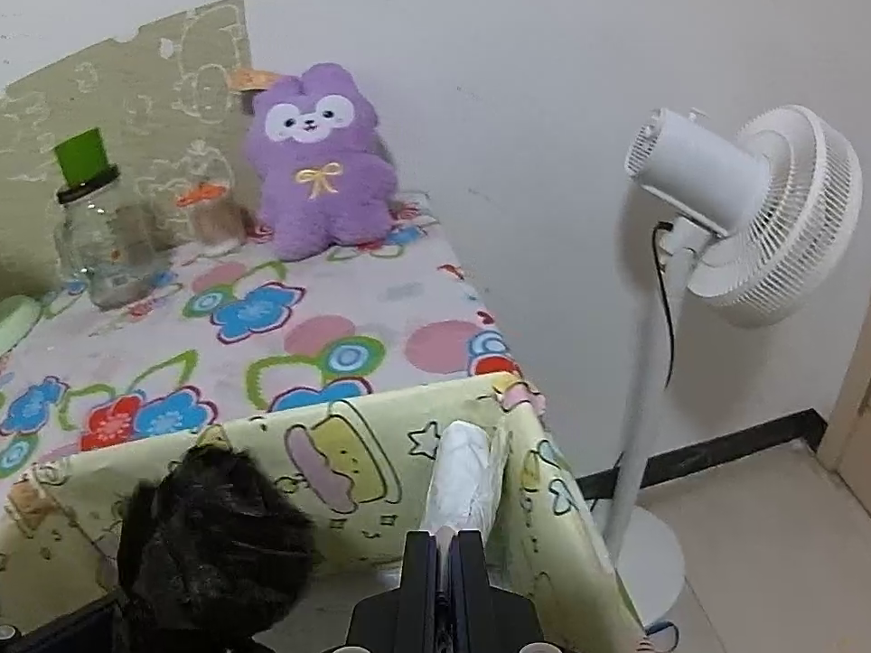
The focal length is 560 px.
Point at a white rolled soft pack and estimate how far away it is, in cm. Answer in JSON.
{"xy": [466, 477], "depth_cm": 15.5}
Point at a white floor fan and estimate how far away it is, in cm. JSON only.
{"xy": [742, 215], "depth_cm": 52.7}
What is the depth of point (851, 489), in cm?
102.2
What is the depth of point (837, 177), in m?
0.420
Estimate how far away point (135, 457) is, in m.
0.175
